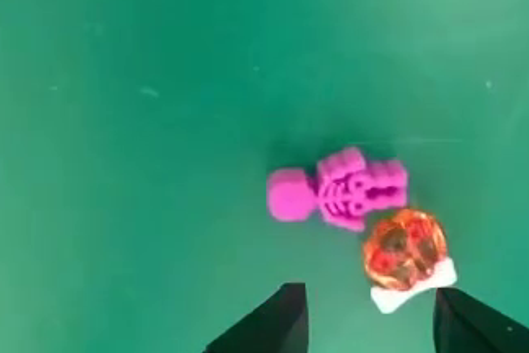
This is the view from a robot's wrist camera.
**the white bone at (412, 290) less than 4 cm from the end effector fingertips
Return JSON.**
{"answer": true}

**Hey, is the hand aimed at the pink skeleton at (335, 190) to within about 0.96 cm? Return JSON.**
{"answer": false}

**Tell me how far the end effector's fingertips are from the orange pumpkin at (404, 245). Answer in centimeters. Return JSON.**
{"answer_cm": 2.1}

**how far in front of the tool tip is the pink skeleton at (335, 190), along the approach
Answer in centimeters. Return JSON.**
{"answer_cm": 2.3}

